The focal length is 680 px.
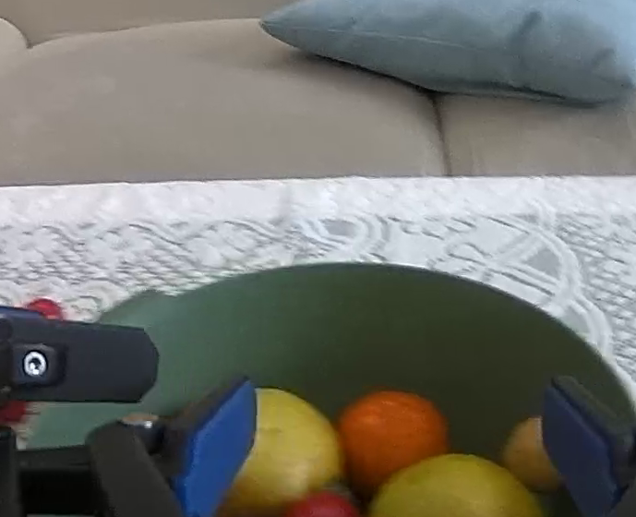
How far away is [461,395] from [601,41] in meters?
0.480

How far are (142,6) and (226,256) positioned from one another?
92.0 centimetres

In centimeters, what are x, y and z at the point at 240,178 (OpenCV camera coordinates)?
(-6.9, -6.9, 60.4)

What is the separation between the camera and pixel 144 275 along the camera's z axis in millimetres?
452

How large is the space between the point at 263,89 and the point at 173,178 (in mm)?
201

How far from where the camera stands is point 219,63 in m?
0.837

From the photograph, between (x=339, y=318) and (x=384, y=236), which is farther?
(x=384, y=236)

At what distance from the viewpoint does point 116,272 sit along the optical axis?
0.458 metres

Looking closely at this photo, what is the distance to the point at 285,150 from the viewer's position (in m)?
0.646

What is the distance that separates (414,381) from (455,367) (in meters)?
0.020

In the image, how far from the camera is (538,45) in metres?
0.643

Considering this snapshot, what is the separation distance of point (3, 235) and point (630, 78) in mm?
577

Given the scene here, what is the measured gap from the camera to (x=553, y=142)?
627 millimetres

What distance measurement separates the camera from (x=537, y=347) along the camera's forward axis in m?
0.251

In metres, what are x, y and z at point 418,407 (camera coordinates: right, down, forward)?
(0.039, 0.060, 0.271)

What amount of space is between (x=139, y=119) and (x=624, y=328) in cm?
53.3

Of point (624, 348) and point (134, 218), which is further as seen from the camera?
point (134, 218)

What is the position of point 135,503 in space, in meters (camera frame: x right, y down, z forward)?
(-0.022, 0.028, 0.075)

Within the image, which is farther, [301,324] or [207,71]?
[207,71]

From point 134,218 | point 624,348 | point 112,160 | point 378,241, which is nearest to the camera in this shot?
point 624,348

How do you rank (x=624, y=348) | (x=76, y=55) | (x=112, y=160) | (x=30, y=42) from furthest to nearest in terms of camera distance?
1. (x=30, y=42)
2. (x=76, y=55)
3. (x=112, y=160)
4. (x=624, y=348)

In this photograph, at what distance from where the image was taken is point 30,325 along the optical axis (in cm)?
14.6

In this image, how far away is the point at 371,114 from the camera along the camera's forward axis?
707 millimetres
